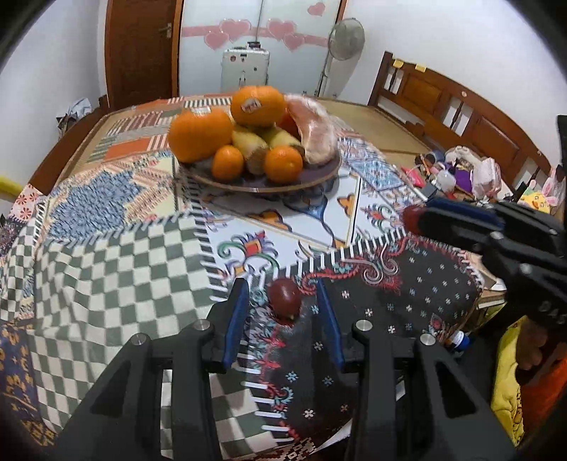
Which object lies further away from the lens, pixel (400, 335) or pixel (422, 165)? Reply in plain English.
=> pixel (422, 165)
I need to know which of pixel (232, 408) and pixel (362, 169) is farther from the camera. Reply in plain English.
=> Pixel (362, 169), it's more distant.
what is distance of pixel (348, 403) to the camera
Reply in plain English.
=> Its depth is about 0.097m.
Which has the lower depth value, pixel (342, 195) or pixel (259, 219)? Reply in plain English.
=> Closer: pixel (259, 219)
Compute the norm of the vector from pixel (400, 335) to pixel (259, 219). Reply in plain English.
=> Roughly 0.154m.
